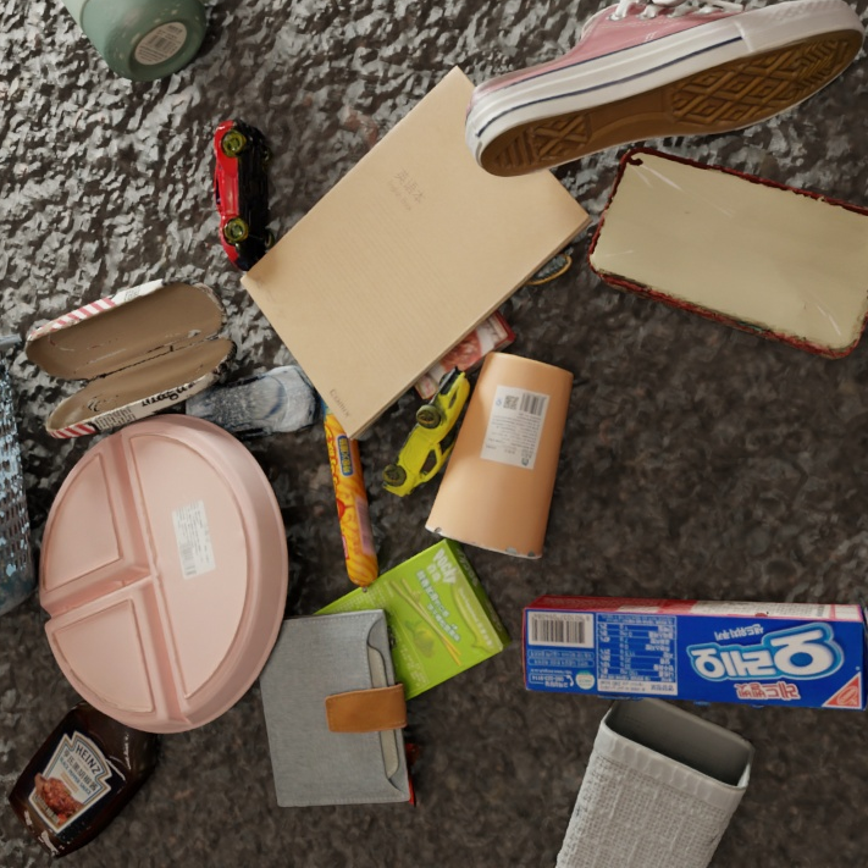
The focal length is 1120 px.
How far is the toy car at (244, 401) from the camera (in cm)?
81.1
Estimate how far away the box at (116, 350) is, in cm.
81.7
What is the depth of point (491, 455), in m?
0.690
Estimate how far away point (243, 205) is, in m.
0.784
